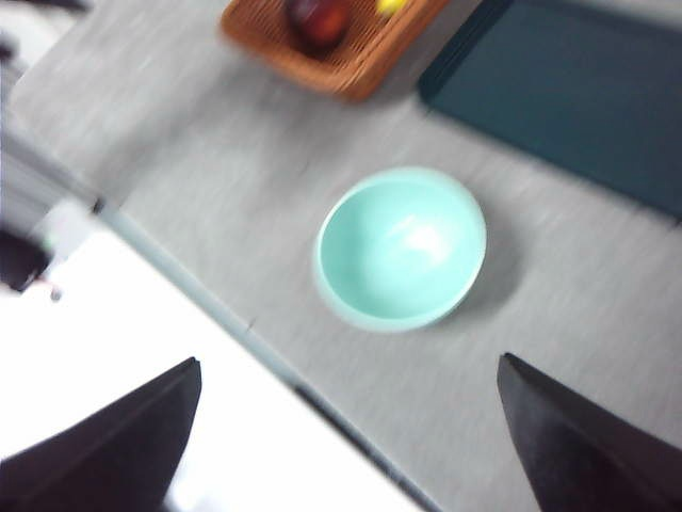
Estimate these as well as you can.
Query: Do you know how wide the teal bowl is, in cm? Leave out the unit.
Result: 12.4
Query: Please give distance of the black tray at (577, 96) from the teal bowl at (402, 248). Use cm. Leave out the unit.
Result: 18.6
